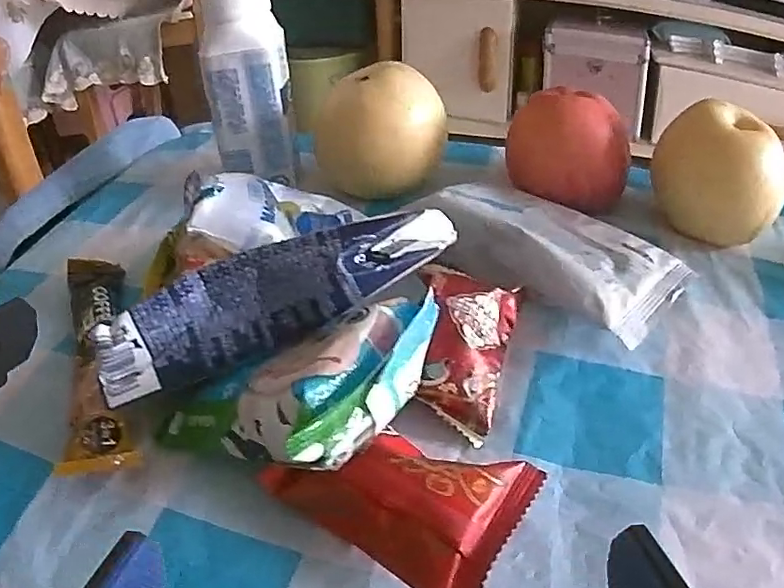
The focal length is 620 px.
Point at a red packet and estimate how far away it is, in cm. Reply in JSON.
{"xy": [467, 348], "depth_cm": 22.6}
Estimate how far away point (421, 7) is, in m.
1.134
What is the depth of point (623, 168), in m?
0.309
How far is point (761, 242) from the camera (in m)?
0.307
